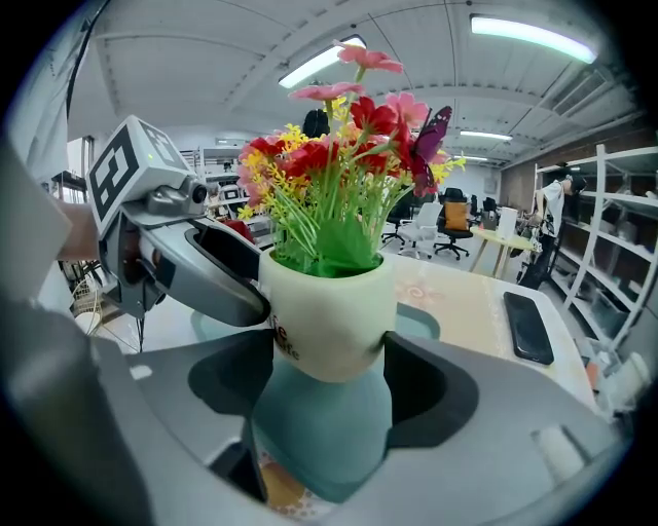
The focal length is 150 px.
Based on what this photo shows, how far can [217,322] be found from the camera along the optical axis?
0.213 m

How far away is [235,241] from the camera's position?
14.7 centimetres

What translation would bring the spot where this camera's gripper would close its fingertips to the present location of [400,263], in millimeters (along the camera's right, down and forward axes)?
(197, -35, 294)

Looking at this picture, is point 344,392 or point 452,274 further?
point 452,274

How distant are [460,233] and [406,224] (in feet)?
3.064

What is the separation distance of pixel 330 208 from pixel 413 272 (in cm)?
34.2

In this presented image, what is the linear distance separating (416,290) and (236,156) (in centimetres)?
325.5

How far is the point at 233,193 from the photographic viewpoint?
224.8 centimetres

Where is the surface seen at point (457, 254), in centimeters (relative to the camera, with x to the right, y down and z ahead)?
(211.9, -4.5, 218.2)

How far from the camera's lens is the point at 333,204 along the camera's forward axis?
0.085 metres

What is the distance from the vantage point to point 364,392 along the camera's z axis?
4.92 inches

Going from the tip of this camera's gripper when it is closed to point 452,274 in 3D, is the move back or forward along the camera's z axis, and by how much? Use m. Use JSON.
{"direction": "forward", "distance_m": 0.218}

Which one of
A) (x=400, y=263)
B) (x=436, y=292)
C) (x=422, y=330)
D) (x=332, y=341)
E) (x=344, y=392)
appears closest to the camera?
(x=332, y=341)

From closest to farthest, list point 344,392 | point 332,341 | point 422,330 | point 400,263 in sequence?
point 332,341, point 344,392, point 422,330, point 400,263

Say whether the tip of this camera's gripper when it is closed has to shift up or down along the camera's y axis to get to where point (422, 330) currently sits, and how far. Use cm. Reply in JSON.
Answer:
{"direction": "down", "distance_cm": 5.1}

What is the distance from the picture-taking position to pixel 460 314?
0.683 ft

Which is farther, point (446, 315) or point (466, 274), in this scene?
point (466, 274)

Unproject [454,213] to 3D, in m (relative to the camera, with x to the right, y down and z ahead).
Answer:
(2.151, -0.759, 2.212)

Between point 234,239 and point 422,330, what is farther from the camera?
point 422,330

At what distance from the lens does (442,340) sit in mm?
171

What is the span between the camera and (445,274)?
329 mm

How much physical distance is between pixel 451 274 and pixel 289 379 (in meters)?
0.403

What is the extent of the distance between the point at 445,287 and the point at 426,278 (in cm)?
4.8

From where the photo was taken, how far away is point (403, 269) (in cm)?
36.7

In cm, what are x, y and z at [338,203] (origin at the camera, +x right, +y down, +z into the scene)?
(0.5, -3.0, 8.5)

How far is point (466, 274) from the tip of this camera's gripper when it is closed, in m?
0.408
